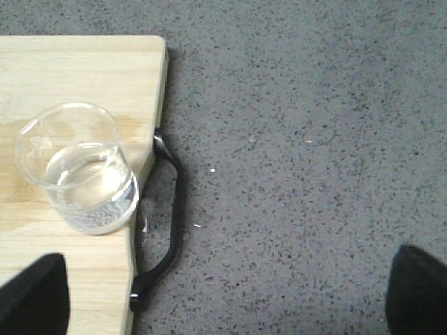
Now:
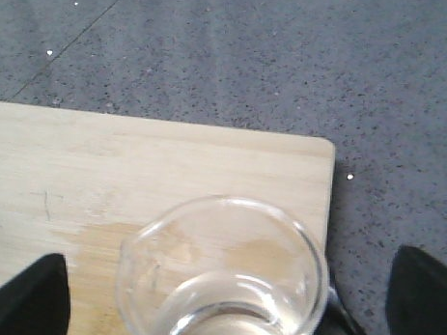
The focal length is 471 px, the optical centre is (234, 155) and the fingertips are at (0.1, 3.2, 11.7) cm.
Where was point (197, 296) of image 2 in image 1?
[67, 158]
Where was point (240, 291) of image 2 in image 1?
[89, 151]
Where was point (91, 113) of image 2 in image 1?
out of view
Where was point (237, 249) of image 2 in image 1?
[82, 130]
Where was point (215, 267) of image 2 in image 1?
[73, 142]
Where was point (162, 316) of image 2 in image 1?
[49, 171]
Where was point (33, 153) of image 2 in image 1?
out of view
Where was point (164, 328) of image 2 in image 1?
[52, 177]
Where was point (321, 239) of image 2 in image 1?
[153, 110]
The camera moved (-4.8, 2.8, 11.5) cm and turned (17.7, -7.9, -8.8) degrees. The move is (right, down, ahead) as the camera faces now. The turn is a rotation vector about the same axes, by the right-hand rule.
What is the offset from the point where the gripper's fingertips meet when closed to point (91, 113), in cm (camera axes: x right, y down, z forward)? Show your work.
Same point in image 1: out of view, so can't triangulate
Depth by eye ≈ 27.2 cm
Right of the camera = (x - centre x) * depth / focal length = (91 - 234) * 27.2 / 471 = -8.3 cm
Down from the camera = (y - centre y) * depth / focal length = (113 - 155) * 27.2 / 471 = -2.4 cm
From the fingertips = (right, down, depth) - fingertips = (-8.3, -2.4, 27.2) - (0.1, 3.2, 11.7) = (-8.4, -5.6, 15.5) cm
Between the fingers? no
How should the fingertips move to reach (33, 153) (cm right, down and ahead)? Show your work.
Same point in image 1: out of view, so can't triangulate
Depth by eye ≈ 24.5 cm
Right of the camera = (x - centre x) * depth / focal length = (33 - 234) * 24.5 / 471 = -10.5 cm
Down from the camera = (y - centre y) * depth / focal length = (153 - 155) * 24.5 / 471 = -0.1 cm
From the fingertips = (right, down, depth) - fingertips = (-10.5, -0.1, 24.5) - (0.1, 3.2, 11.7) = (-10.6, -3.3, 12.8) cm
Between the fingers? no
